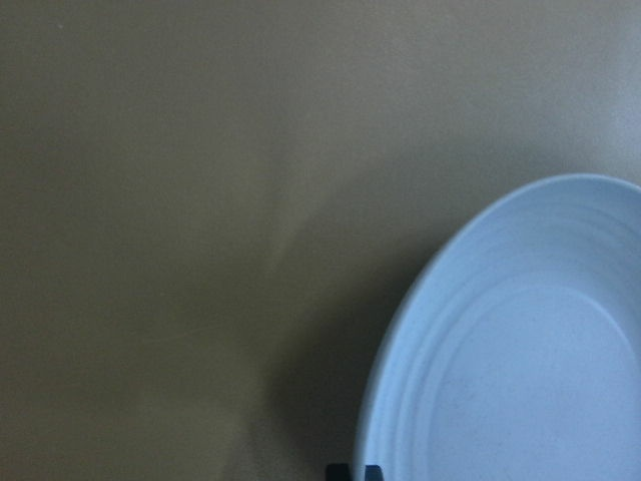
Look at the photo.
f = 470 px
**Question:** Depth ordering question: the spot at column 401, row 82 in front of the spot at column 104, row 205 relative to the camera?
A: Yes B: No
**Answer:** B: No

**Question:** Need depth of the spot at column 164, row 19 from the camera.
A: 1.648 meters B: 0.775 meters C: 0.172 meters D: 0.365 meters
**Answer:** C: 0.172 meters

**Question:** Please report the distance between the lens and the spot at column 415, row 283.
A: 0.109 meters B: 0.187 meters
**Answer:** B: 0.187 meters

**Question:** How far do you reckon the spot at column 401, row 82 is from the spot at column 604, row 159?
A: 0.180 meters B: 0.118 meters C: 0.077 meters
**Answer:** B: 0.118 meters

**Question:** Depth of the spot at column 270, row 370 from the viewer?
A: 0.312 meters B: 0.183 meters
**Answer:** B: 0.183 meters

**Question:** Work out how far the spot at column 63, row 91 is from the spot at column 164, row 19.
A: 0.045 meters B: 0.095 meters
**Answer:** A: 0.045 meters

